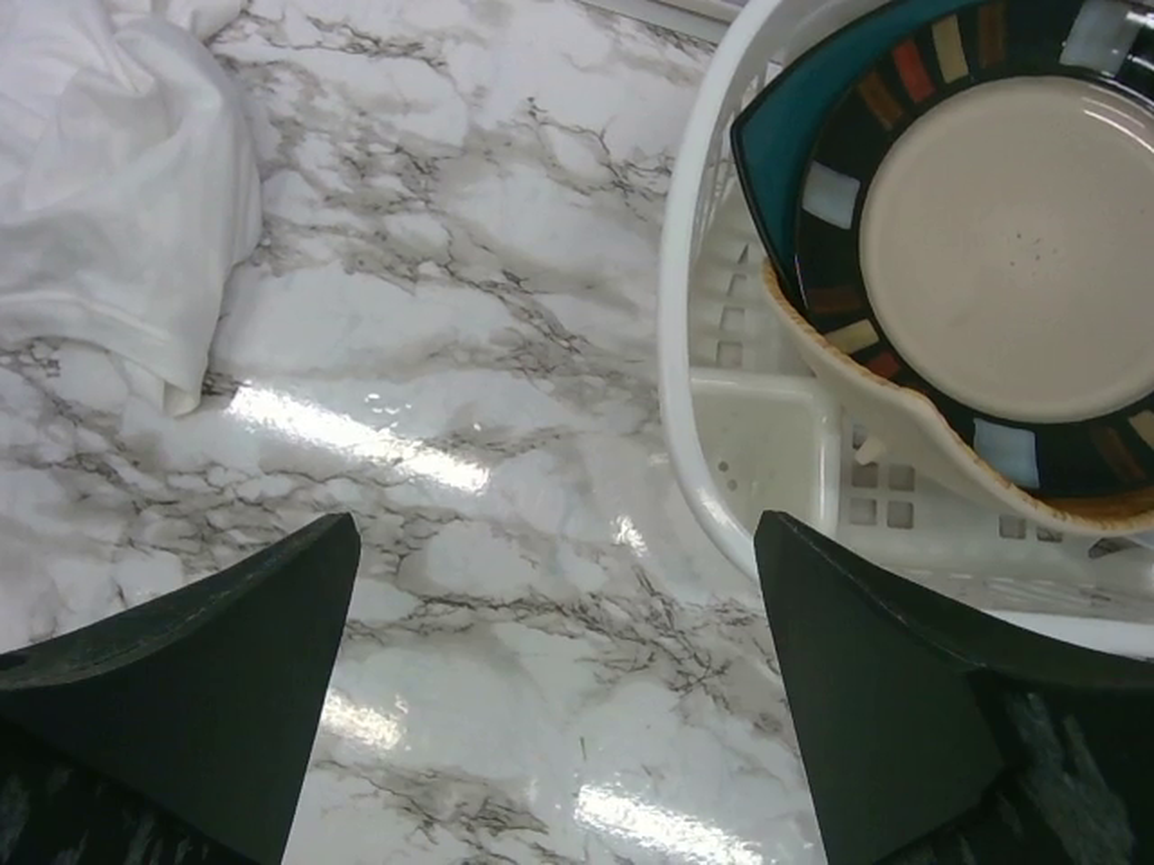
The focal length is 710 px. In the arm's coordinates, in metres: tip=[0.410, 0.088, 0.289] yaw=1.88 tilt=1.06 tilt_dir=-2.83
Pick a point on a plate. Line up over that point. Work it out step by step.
Plate: pixel (1010, 254)
Spot straight below the gripper: (576, 556)
Offset right in the picture ≈ 0.201 m
Offset up in the picture ≈ 0.130 m
Picture right, in the arm's axes = (cos(yaw), sin(yaw)) = (cos(1.88), sin(1.88)) = (-0.304, 0.953)
Picture up, in the arm's axes = (-sin(yaw), cos(yaw)) = (-0.953, -0.304)
Move = offset right * picture right + offset up * picture up = 0.201 * (-0.304, 0.953) + 0.130 * (-0.953, -0.304) = (-0.185, 0.152) m
New position = tip + move = (0.410, 0.088) + (-0.185, 0.152) = (0.225, 0.240) m
Length of the move = sqrt((-0.185)^2 + 0.152^2) = 0.239 m
Lined up already (within 0.02 m)? 0.239 >= 0.02, so no
